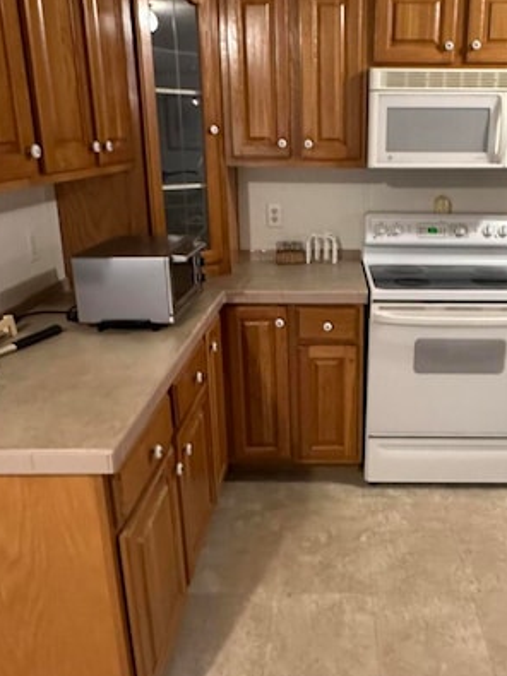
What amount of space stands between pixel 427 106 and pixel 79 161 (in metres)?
1.37

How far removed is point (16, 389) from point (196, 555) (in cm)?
88

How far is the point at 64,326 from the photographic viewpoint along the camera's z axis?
6.61 ft

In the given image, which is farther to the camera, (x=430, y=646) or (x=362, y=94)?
(x=362, y=94)

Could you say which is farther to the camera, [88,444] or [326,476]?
[326,476]

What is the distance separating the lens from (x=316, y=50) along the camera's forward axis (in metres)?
2.37

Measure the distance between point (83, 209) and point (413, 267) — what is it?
1.47 m

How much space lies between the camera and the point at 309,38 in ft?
7.73

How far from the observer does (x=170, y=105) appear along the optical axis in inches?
93.0

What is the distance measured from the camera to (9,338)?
186 cm

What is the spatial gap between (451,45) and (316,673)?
2.36 meters

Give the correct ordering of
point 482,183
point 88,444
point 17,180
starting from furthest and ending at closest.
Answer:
point 482,183 → point 17,180 → point 88,444

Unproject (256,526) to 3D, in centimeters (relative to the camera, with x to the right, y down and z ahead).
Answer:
(3, 76, 243)

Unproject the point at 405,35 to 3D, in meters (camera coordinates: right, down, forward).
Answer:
(0.64, -1.27, 2.30)

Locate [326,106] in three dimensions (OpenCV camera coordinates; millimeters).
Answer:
(327, -1001, 2430)

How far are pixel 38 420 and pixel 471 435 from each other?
1779 millimetres

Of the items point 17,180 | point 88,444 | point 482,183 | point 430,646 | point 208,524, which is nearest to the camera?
point 88,444

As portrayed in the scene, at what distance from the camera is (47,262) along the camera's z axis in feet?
7.87

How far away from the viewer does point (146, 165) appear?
235 cm

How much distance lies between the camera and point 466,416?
94.6 inches

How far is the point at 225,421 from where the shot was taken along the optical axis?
2.55 metres

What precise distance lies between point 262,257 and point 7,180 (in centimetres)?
157

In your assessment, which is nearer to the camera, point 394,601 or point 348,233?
point 394,601
